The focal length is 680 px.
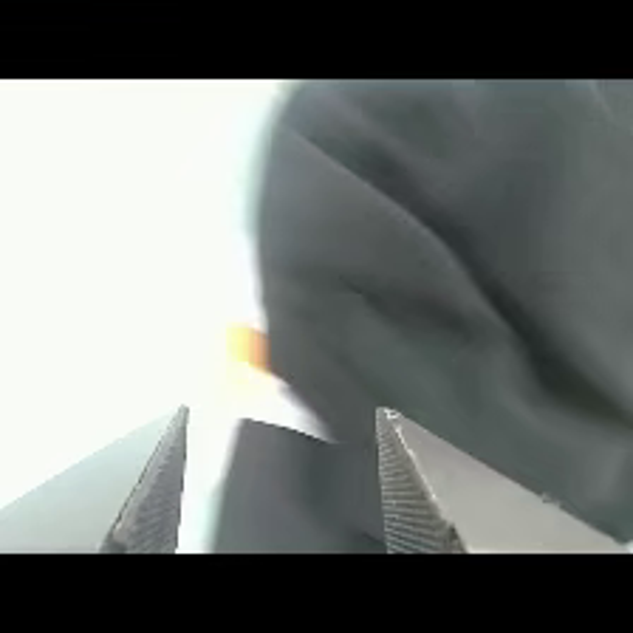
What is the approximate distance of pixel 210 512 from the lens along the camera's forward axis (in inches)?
12.46

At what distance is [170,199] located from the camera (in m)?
0.288

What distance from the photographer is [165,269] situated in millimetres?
293

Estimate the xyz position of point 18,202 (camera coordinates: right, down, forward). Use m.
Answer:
(-0.110, -0.050, 0.271)

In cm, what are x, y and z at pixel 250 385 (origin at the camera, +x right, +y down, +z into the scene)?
(-2.1, 2.7, 31.2)

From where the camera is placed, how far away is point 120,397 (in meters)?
0.298

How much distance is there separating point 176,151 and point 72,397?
0.114 m

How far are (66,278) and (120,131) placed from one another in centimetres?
6.4

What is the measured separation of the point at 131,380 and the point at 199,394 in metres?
0.031

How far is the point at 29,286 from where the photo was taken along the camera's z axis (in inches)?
10.96

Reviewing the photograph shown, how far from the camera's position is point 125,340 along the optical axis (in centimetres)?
29.4

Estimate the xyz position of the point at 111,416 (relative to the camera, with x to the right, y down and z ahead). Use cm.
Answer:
(-8.0, 3.9, 29.8)

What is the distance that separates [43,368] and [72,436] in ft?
0.106

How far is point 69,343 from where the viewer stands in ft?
0.942

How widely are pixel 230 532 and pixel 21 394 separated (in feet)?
0.373

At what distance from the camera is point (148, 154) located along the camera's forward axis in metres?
0.282

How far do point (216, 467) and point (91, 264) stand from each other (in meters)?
0.108

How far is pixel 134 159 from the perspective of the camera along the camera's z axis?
28.1 centimetres
